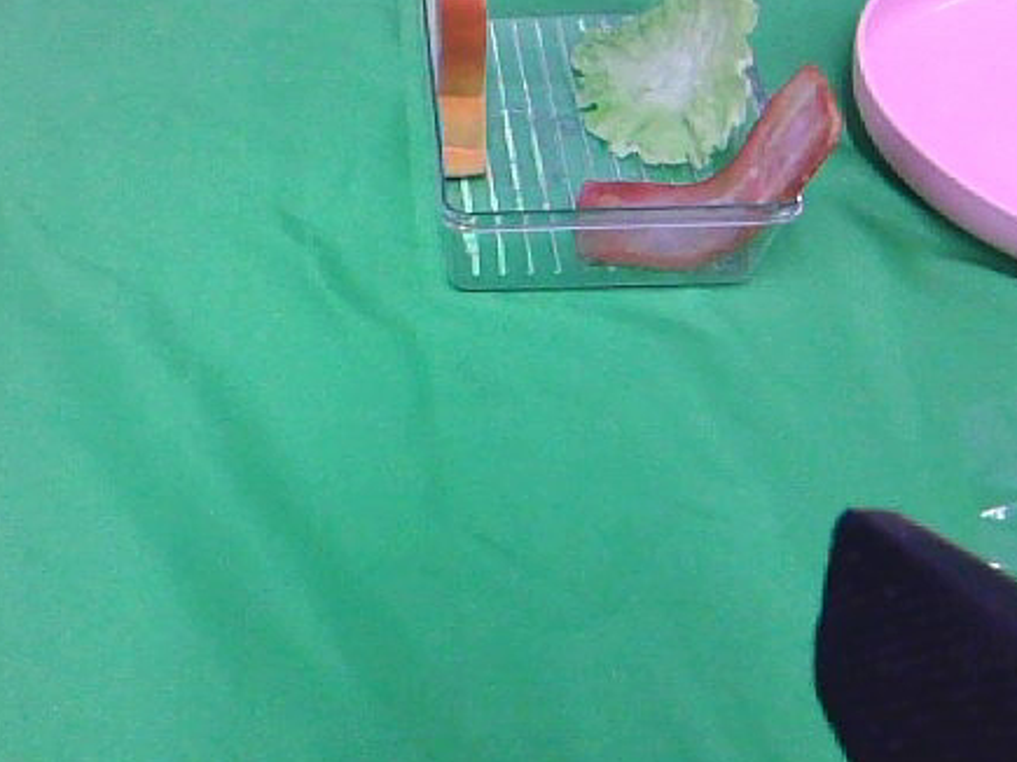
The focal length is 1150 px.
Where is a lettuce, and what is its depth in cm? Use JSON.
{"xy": [658, 78], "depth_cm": 53.4}
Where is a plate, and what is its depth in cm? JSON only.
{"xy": [980, 47], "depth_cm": 54.0}
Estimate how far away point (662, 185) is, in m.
0.49
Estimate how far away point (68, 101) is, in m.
0.53
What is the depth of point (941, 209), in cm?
47.4
